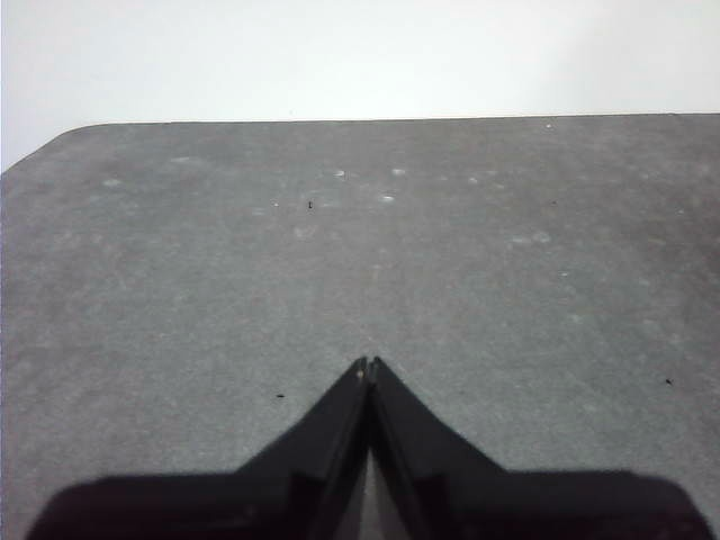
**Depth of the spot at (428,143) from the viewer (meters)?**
0.640

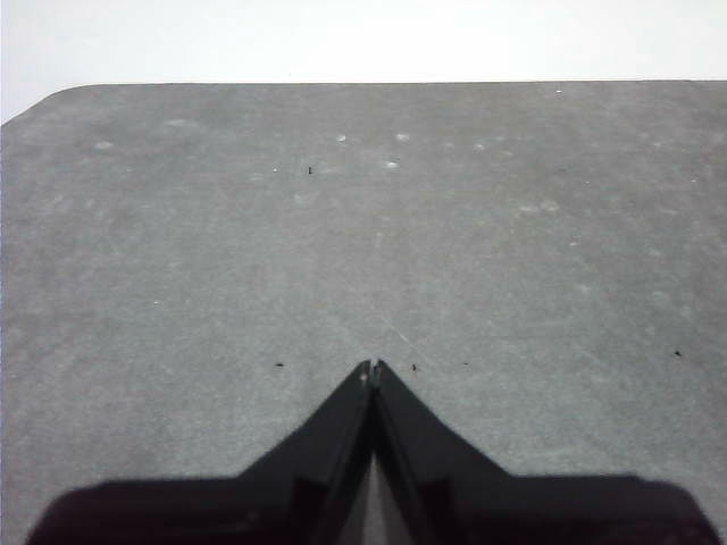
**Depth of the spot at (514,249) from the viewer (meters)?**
0.372

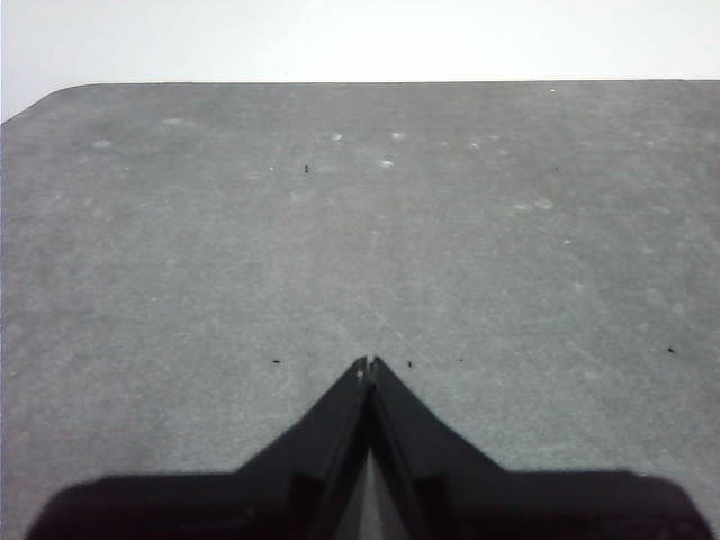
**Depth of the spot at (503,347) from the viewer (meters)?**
0.289

